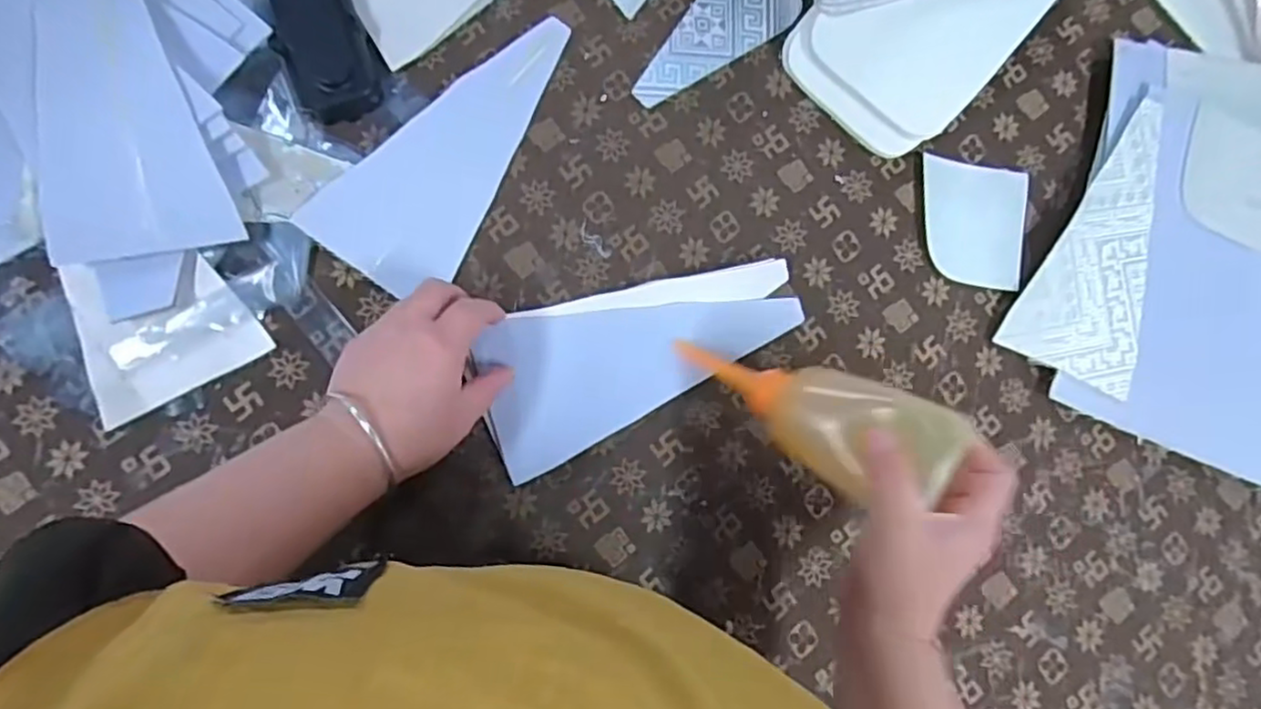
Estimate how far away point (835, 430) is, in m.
0.40
